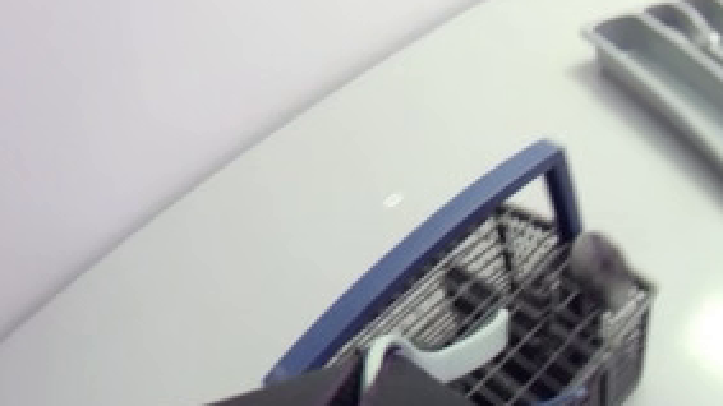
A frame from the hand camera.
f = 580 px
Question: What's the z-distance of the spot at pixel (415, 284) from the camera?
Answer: That's 39.0 cm.

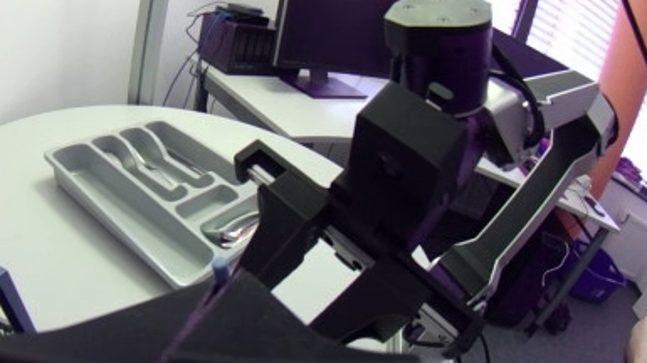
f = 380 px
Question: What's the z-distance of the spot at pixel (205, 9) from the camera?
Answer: That's 152.1 cm.

